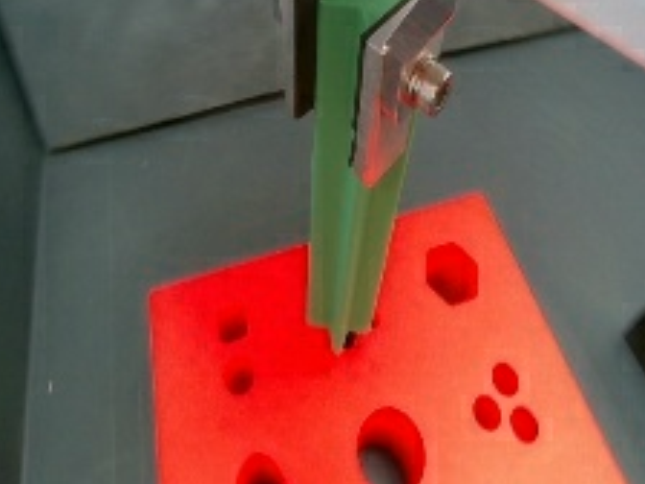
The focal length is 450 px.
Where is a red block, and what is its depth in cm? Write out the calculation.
Location: (462, 378)
Edges: (158, 407), (578, 386)
Apparent size = √((578 − 158)² + (407 − 386)²) = 421 px
True size ≈ 23.4 cm
Depth = focal length × true size ÷ apparent size = 450 × 23.4 ÷ 421 = 25.0 cm
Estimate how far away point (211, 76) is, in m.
0.412
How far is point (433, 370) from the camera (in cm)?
25.7
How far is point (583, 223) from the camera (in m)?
0.368
